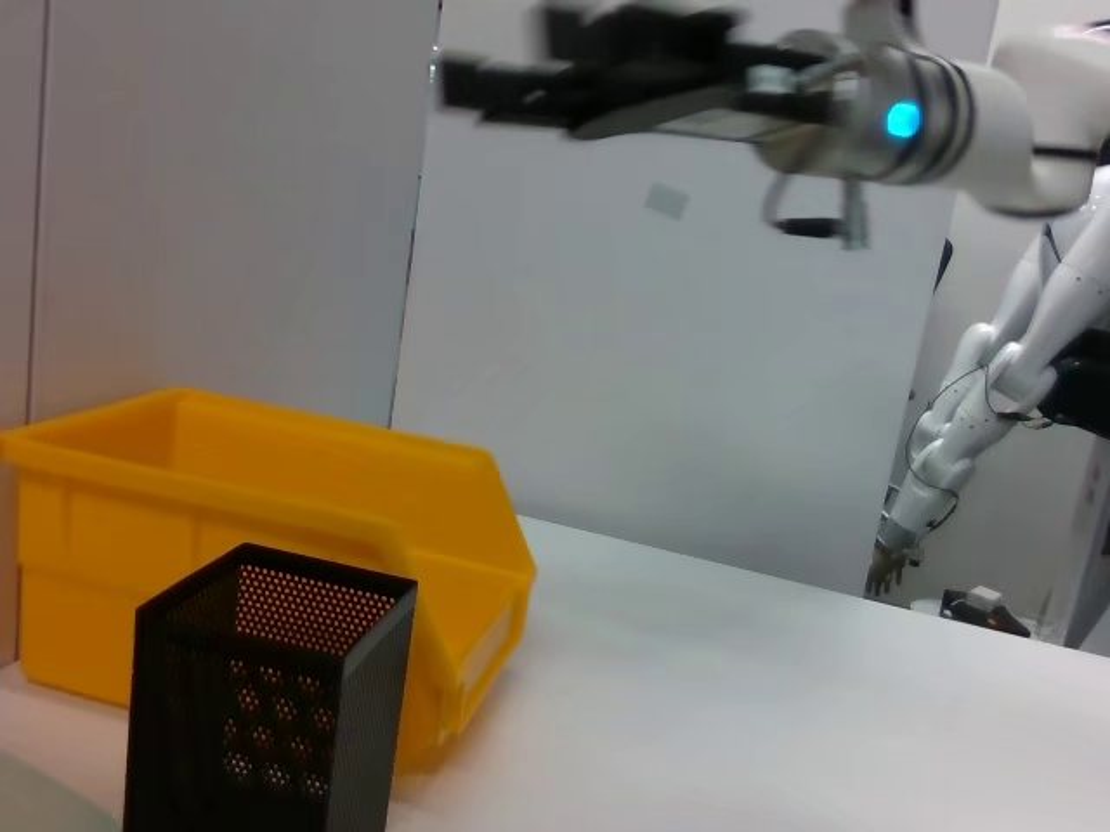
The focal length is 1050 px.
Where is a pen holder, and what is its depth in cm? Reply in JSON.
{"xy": [269, 711], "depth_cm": 33.3}
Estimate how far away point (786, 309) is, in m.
0.789
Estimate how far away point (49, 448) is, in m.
0.443
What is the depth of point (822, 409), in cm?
79.7
